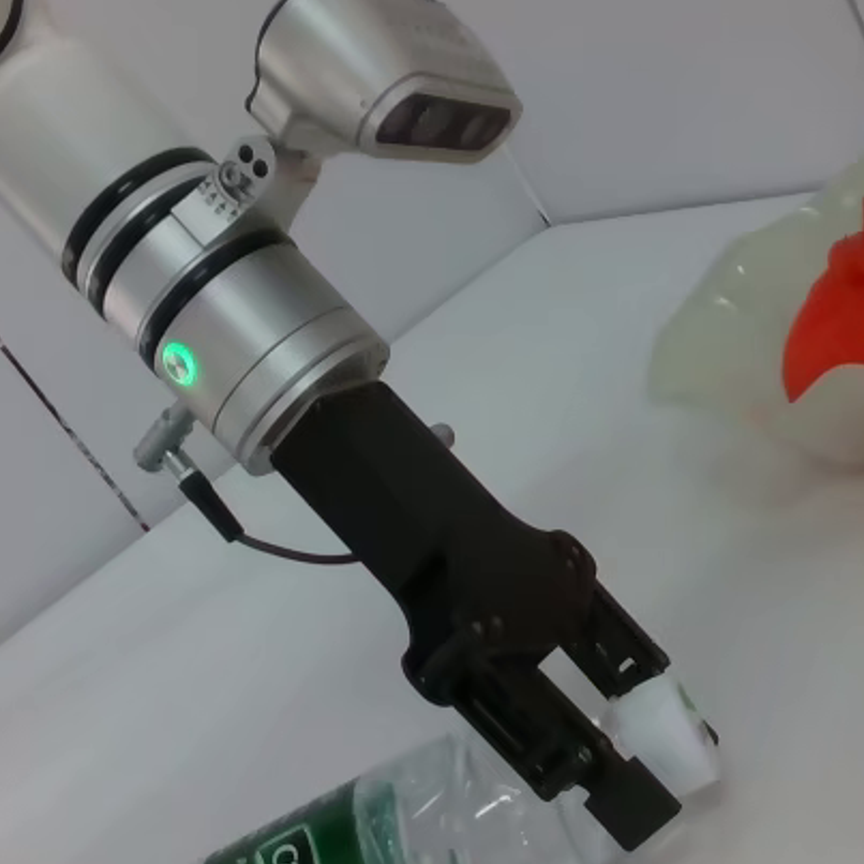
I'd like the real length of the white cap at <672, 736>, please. 3.1 cm
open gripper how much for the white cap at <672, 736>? 2.0 cm
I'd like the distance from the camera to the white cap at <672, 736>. 35.0 cm
